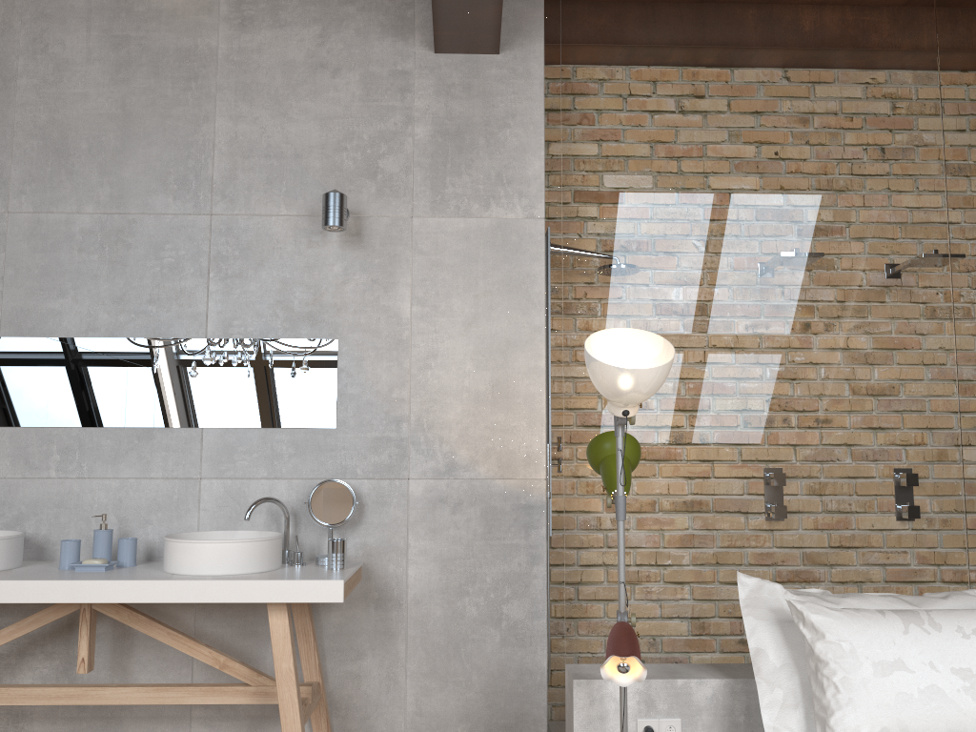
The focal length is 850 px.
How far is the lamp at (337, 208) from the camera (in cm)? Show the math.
Endpoints: (335, 190), (335, 231)
Physical size: about 17.5 cm
Apparent size = 231 - 190 = 41 px
Depth = focal length * physical size / apparent size = 850 * 17.5 / 41 = 362.8 cm
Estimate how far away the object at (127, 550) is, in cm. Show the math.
Endpoints: (127, 537), (127, 567)
Physical size: about 11.8 cm
Apparent size = 567 - 537 = 30 px
Depth = focal length * physical size / apparent size = 850 * 11.8 / 30 = 334.3 cm
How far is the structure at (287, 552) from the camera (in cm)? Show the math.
Endpoints: (251, 503), (304, 563)
Physical size: about 31.8 cm
Apparent size = sqrt((304 - 251)^2 + (563 - 503)^2) = 80 px
Depth = focal length * physical size / apparent size = 850 * 31.8 / 80 = 337.9 cm
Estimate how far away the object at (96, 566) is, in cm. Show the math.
Endpoints: (70, 565), (116, 565)
Physical size: about 17.5 cm
Apparent size = 116 - 70 = 46 px
Depth = focal length * physical size / apparent size = 850 * 17.5 / 46 = 323.4 cm
